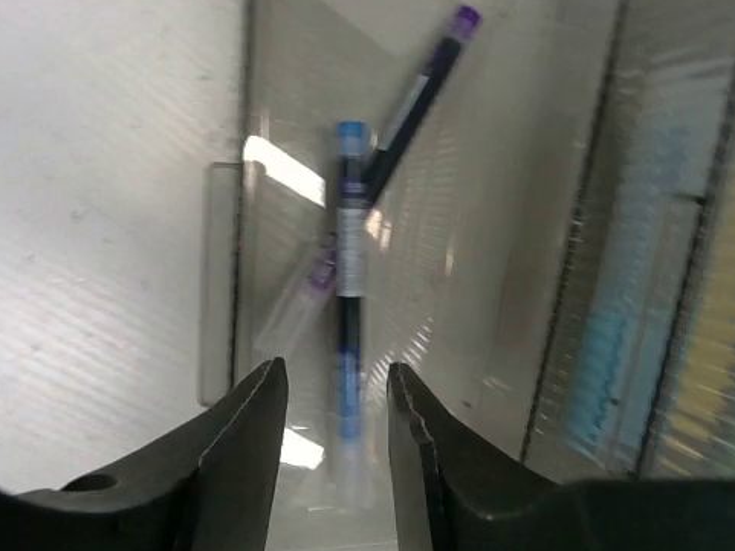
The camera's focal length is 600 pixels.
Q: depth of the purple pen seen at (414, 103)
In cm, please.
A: 22.5 centimetres
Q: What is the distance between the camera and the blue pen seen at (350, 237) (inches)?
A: 8.9 inches
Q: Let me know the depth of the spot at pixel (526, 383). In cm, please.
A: 25.5 centimetres
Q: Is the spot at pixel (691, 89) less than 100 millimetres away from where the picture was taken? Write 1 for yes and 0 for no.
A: 0
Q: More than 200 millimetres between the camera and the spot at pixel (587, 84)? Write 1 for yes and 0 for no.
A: 1
